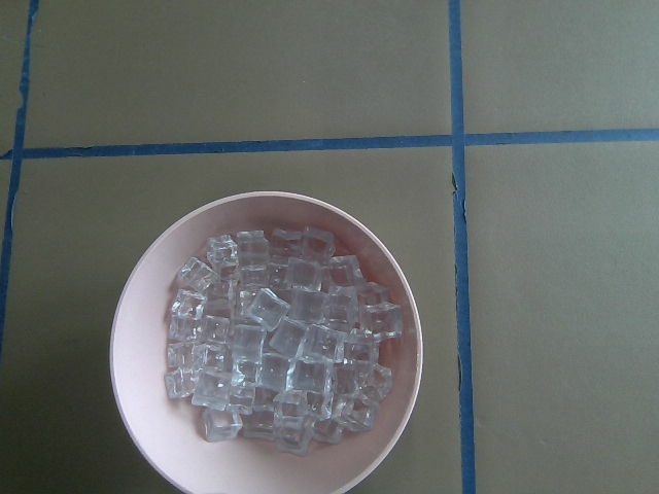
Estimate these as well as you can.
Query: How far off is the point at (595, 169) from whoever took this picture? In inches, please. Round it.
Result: 16 inches
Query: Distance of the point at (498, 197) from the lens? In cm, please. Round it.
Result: 40 centimetres
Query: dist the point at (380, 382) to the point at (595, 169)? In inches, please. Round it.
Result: 10 inches
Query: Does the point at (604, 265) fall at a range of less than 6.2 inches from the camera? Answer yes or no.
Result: No
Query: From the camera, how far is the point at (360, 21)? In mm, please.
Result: 432 millimetres
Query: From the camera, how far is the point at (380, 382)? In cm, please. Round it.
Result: 34 centimetres
